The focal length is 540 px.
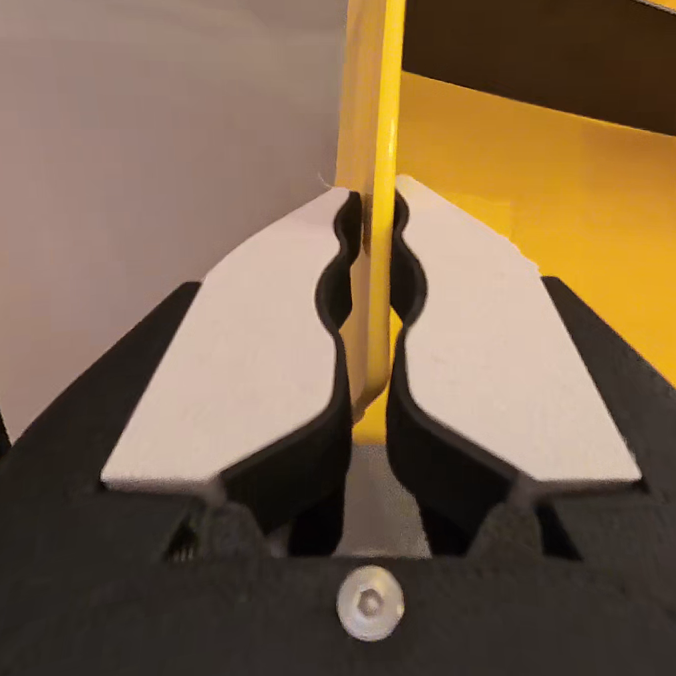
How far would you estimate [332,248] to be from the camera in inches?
3.93

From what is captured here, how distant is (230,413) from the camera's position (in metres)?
0.075

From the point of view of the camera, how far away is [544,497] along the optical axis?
0.065 meters

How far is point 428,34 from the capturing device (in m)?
0.180

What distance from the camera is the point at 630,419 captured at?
7.1 cm

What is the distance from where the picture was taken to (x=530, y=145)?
0.703 ft
